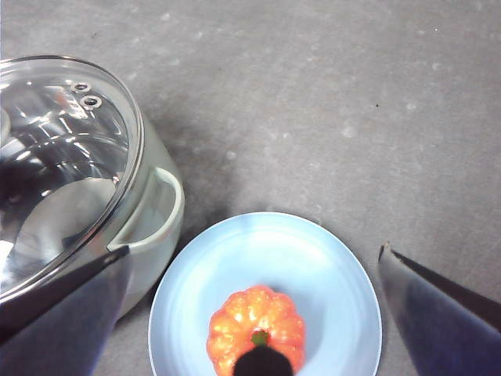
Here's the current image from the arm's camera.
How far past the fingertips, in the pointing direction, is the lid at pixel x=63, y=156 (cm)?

Counting only the direction the gripper points, the lid at pixel x=63, y=156 is ahead of the jaw tips by 25.1 cm.

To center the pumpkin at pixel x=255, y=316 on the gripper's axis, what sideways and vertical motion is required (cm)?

The sideways and vertical offset from the gripper's axis to the pumpkin at pixel x=255, y=316 is 0.1 cm left and 12.0 cm down.

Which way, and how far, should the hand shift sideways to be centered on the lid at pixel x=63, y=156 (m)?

The lateral move that lines the hand up with the lid at pixel x=63, y=156 is 0.206 m left.

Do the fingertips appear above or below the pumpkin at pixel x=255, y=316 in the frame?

In the frame, the fingertips are above the pumpkin at pixel x=255, y=316.

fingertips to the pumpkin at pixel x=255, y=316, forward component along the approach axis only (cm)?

The fingertips would draw even with the pumpkin at pixel x=255, y=316 after a forward move of 10.4 cm.

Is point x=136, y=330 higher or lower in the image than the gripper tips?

In the image, point x=136, y=330 appears lower than the gripper tips.

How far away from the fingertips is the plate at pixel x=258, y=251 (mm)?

Measured from the fingertips, the plate at pixel x=258, y=251 is 229 mm away.

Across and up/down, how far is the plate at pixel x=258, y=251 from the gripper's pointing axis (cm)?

In the gripper's frame, pointing the fingers straight at the plate at pixel x=258, y=251 calls for a shift of 0.3 cm right and 11.8 cm down.

